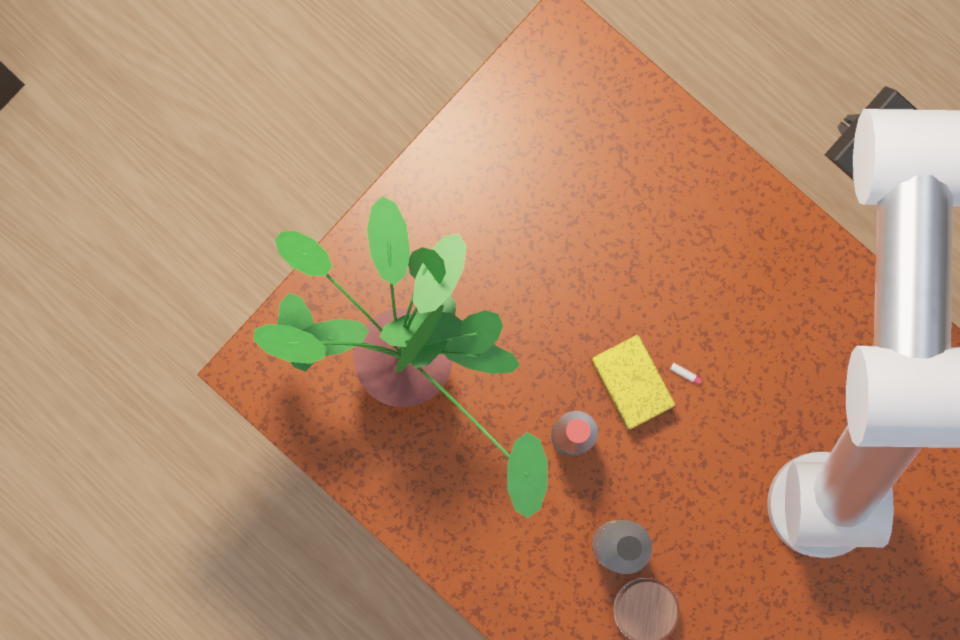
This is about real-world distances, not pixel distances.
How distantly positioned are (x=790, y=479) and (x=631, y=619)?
0.909 ft

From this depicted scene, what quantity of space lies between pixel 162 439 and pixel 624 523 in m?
1.047

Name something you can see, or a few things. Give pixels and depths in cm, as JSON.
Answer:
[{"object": "sponge", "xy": [632, 382], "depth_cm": 222.9}, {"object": "battery", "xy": [686, 374], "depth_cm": 225.7}]

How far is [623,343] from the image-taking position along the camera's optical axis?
2.234 meters

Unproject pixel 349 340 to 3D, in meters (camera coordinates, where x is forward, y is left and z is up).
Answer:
(2.025, 0.157, -0.025)

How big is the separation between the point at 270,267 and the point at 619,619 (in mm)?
1012

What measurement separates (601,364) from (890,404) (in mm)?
564

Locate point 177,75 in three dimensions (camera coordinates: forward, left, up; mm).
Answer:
(2938, 528, 427)

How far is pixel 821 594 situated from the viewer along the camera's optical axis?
88.03 inches

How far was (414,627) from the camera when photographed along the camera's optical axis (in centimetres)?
283.4

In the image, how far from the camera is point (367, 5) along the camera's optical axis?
9.690 ft

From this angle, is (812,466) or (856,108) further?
(856,108)

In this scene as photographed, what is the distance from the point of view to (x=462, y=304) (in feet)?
7.469

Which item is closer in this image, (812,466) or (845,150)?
(845,150)

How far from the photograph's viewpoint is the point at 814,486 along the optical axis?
81.96 inches

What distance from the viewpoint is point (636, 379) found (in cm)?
222.9

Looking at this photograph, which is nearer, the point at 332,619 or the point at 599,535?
the point at 599,535

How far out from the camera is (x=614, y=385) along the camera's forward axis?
87.71 inches
